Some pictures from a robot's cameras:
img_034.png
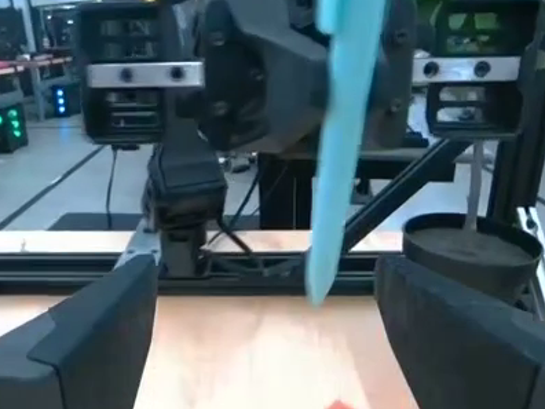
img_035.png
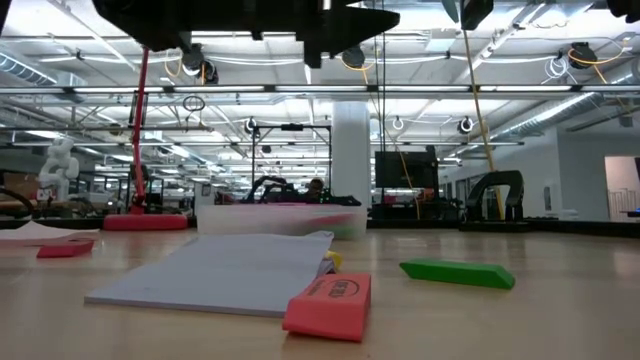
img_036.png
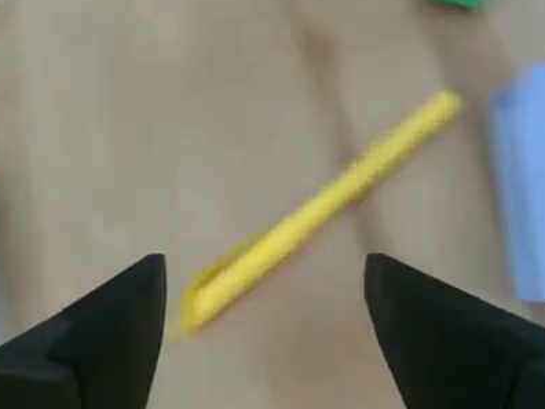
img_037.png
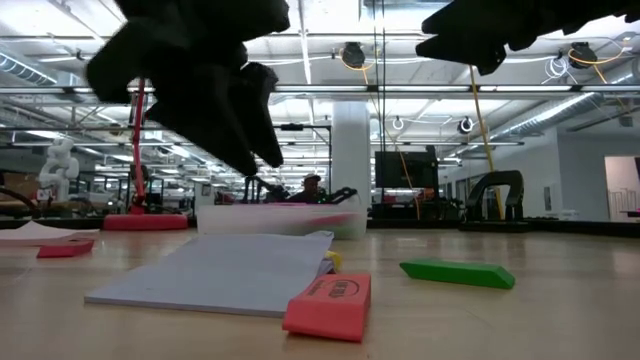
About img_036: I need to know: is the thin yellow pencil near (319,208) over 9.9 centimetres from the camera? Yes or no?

yes

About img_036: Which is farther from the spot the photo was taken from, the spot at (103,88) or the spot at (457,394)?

Farther: the spot at (103,88)

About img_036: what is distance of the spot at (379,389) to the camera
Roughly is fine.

Roughly 16 centimetres.

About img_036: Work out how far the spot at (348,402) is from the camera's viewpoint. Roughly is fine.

Approximately 17 centimetres.

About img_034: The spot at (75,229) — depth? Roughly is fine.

About 259 centimetres from the camera.

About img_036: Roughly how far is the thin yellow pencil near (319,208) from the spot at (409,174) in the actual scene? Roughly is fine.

Around 4 centimetres, point to point.

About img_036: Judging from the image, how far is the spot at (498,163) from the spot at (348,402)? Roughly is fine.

Straight line: 10 centimetres.

